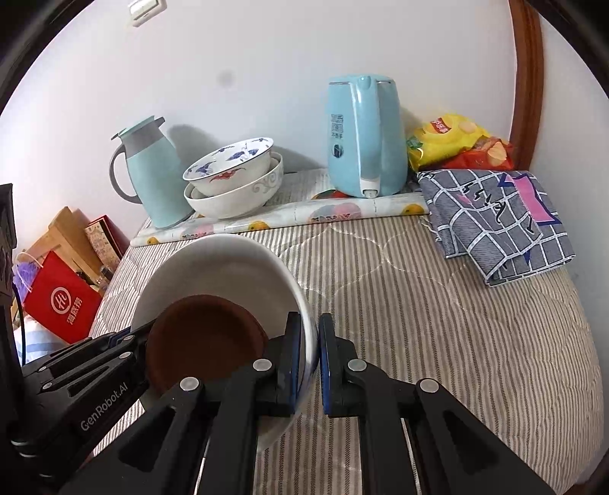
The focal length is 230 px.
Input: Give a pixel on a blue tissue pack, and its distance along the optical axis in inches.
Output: Blue tissue pack not found
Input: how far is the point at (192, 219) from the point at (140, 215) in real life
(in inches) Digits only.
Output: 12.9
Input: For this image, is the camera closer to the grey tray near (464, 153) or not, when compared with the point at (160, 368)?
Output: Not in the image
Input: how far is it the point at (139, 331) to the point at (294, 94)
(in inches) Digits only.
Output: 18.2
